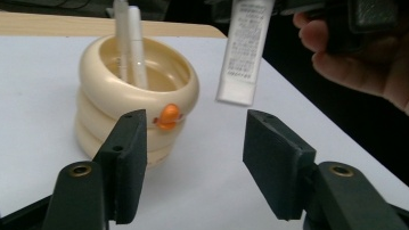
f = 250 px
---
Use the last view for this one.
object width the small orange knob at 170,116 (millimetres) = 22
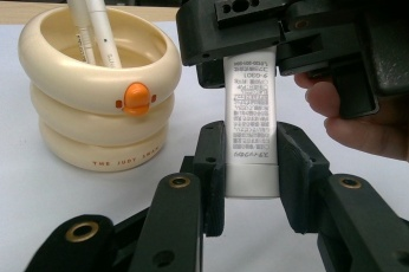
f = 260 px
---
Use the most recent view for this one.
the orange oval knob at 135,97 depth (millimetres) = 156
